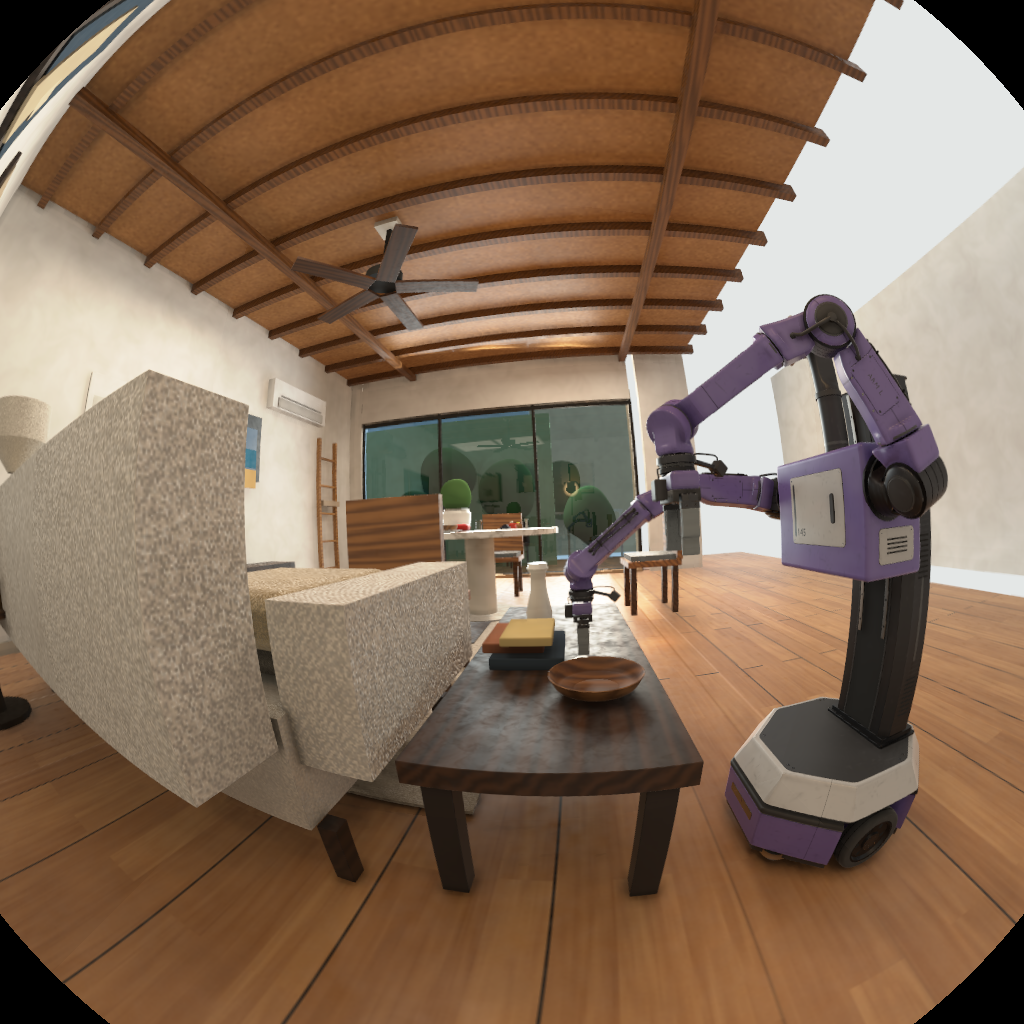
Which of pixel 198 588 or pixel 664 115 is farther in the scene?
pixel 664 115

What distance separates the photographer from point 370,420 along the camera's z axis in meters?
6.425

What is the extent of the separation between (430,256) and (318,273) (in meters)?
1.382

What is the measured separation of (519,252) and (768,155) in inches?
101.47

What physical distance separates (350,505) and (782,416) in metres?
8.035

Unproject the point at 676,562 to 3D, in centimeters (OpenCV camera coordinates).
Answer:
(134.9, 41.4, 300.9)

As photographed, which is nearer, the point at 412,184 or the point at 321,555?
the point at 412,184

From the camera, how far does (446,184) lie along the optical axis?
2.325 meters

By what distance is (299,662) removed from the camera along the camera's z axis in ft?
1.909

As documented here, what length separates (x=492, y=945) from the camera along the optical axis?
0.408 meters

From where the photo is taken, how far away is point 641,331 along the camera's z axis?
16.142 feet

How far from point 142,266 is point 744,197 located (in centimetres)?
562.0

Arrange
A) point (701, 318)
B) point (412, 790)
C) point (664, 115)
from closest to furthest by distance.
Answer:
point (412, 790) → point (664, 115) → point (701, 318)

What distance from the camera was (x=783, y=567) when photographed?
4.555 m

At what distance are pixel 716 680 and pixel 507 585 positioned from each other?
3.778 metres

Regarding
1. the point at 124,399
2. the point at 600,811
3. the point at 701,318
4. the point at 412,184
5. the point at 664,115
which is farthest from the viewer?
the point at 701,318

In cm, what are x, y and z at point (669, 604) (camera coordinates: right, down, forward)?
(144.2, 84.7, 333.0)

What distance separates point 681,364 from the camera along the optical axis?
5698 mm

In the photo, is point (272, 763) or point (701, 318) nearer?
point (272, 763)

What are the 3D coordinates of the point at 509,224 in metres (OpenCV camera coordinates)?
(-0.023, -2.634, 2.928)

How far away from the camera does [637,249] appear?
3251 mm

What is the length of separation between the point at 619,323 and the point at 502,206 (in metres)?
2.743

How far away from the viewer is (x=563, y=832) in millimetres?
761
